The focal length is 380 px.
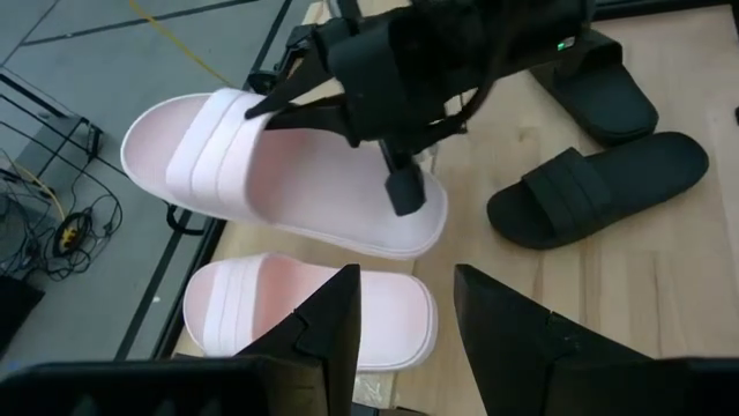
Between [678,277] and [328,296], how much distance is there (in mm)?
455

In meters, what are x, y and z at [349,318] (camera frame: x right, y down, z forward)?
(-0.005, 0.022, 0.077)

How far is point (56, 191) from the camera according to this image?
244.1cm

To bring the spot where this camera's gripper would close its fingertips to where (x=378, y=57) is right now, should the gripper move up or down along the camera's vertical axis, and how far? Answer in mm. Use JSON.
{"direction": "up", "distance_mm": 92}

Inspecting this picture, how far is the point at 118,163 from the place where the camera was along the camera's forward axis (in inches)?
93.04

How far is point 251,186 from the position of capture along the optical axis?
11.06 inches

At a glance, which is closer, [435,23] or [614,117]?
[435,23]

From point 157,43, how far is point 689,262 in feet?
11.487

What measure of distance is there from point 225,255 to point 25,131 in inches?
123.07

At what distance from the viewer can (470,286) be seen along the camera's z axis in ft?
0.294

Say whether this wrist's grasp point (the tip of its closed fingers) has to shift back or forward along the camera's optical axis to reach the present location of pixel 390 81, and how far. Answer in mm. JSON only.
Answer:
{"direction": "forward", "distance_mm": 68}

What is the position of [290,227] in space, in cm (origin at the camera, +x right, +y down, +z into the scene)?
(-6.4, 1.2, 29.2)

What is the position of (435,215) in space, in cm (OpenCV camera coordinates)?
(4.8, 0.3, 28.2)

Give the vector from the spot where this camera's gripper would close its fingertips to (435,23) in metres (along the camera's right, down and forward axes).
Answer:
(0.024, -0.120, 0.090)

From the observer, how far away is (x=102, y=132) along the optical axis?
257.8 centimetres

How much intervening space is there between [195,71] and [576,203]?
9.046 feet

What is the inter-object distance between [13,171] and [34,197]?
225 millimetres

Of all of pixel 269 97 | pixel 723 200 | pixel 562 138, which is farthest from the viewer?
pixel 562 138

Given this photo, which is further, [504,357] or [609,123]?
[609,123]

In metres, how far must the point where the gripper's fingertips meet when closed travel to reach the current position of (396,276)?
0.196

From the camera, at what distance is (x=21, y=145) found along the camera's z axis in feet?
8.436

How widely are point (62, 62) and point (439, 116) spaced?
4356 millimetres

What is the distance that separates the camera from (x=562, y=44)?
20.6 centimetres

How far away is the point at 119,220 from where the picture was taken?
6.935 feet

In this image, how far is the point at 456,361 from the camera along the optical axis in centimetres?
42.2

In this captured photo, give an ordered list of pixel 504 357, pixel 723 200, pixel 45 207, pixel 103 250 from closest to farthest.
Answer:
pixel 504 357, pixel 723 200, pixel 103 250, pixel 45 207

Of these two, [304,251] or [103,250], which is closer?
[304,251]
